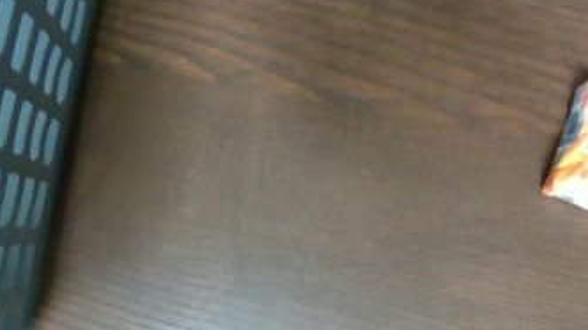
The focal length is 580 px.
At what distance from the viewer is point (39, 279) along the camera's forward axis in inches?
14.48

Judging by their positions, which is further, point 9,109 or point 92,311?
point 92,311

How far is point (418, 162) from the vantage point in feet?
1.235

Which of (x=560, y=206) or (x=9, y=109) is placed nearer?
(x=9, y=109)

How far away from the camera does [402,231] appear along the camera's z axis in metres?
0.371

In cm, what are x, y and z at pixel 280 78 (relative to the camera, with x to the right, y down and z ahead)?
(-0.9, -5.6, 38.5)

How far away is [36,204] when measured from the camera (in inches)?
13.04

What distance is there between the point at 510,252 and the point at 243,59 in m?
0.214

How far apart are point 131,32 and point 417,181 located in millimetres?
214

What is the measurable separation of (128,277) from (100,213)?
0.151ft

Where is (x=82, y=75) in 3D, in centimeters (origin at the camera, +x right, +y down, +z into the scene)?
(-14.3, -6.0, 38.6)

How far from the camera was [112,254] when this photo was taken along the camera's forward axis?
1.217 ft

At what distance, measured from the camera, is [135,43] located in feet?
1.277

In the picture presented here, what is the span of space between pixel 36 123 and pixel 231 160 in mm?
122

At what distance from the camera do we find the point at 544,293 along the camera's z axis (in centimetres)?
36.5

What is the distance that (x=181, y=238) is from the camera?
0.372m

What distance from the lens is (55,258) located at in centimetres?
37.0

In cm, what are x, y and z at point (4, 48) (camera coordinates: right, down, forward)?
(-12.7, -5.0, 25.0)

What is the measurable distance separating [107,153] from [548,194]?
0.285 metres

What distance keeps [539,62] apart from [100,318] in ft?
1.089
